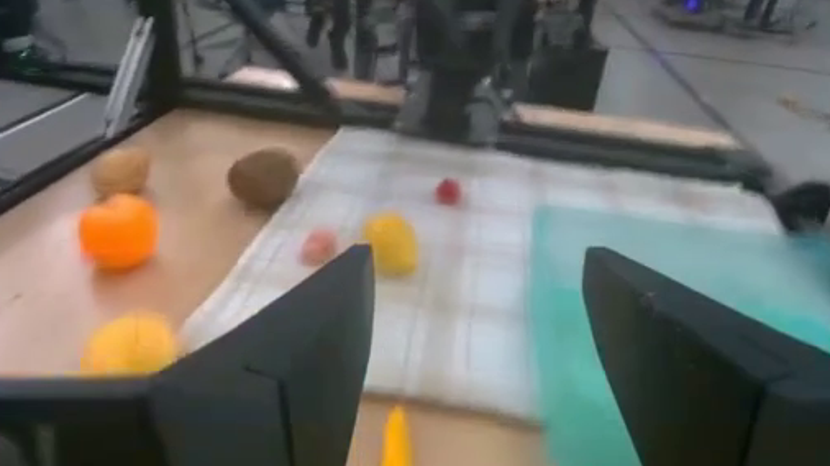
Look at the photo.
Prompt: What translation, sideways and vertical only, points the jaws at the tupperware seen at (770,286)? [cm]
Response: 26.5cm right, 16.0cm down

Prompt: Find the distance between the tupperware seen at (770,286) and the camera. [cm]
Response: roughly 41.4cm

